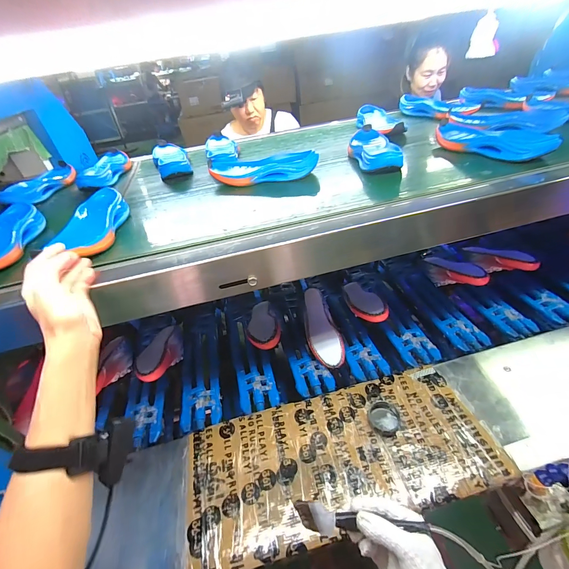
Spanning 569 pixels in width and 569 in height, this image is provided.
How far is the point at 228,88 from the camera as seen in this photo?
1129mm

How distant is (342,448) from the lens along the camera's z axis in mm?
567

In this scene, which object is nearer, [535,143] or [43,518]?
[43,518]

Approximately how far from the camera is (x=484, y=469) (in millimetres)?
513

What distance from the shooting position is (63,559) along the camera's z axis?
270mm

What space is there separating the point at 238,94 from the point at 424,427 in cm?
122.9

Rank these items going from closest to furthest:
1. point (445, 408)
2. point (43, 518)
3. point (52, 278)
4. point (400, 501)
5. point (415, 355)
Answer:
point (43, 518)
point (52, 278)
point (400, 501)
point (445, 408)
point (415, 355)

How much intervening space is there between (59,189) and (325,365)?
2.714 ft

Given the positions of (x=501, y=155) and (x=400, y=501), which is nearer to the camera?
(x=400, y=501)

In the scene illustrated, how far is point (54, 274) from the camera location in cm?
33.3

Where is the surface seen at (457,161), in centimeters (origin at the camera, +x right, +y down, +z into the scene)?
(40.8, -28.9, 69.5)

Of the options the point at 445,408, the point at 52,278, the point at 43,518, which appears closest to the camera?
the point at 43,518

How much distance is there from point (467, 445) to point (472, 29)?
4.702 feet

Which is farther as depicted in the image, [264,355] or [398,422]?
[264,355]

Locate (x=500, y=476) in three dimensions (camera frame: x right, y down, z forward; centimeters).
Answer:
(37.0, 32.8, 50.4)

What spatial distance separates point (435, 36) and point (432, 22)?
57 mm

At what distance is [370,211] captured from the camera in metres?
0.49

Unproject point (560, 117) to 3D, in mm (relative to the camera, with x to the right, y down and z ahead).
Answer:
(612, -372, 656)

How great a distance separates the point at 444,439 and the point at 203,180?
0.77 meters

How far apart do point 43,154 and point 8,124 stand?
0.12 meters

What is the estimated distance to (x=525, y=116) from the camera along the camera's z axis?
2.269 ft

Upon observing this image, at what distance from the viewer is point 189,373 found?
79.7cm

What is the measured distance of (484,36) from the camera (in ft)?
3.63
